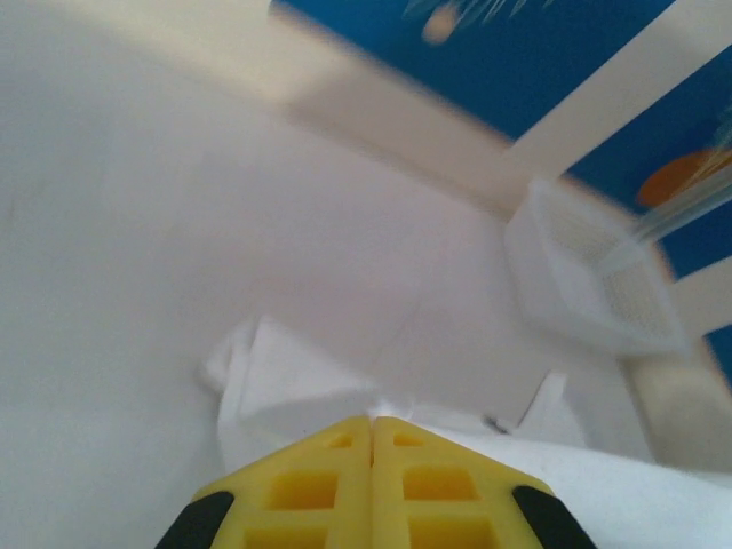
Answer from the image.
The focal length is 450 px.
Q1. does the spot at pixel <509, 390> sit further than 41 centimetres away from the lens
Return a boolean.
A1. True

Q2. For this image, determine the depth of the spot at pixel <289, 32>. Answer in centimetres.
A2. Close to 55.0 centimetres.

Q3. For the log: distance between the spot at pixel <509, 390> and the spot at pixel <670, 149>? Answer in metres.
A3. About 0.500 metres, straight-line.

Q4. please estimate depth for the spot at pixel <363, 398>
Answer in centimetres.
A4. About 47.8 centimetres.

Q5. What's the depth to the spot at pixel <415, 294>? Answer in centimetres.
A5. Roughly 60.8 centimetres.

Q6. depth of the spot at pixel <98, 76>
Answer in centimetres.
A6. Looks like 49.2 centimetres.

